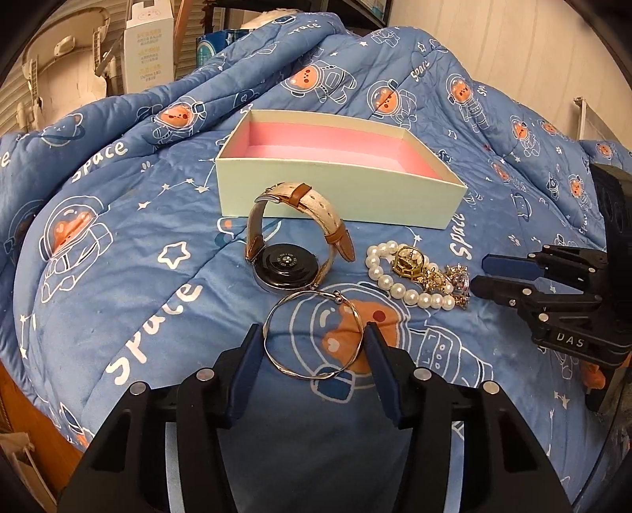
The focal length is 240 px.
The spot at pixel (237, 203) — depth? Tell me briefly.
Measured from the camera, the spot at pixel (237, 203) is 168 mm away.
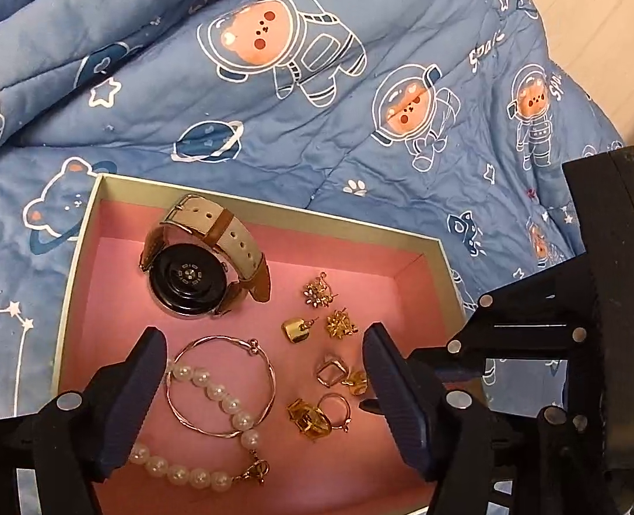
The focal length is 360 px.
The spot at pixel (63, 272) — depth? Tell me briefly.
Measured from the camera, the spot at pixel (63, 272) is 138 mm away.
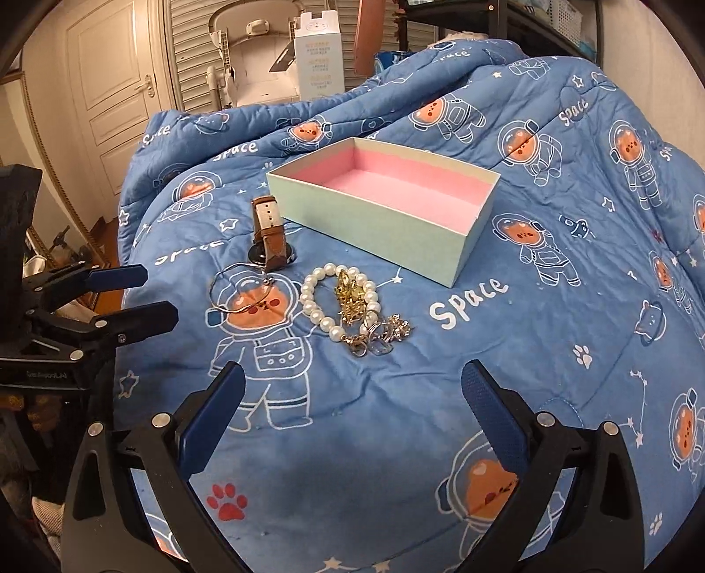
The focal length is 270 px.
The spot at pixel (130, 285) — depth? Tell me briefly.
Measured from the camera, the spot at pixel (130, 285) is 168 mm away.
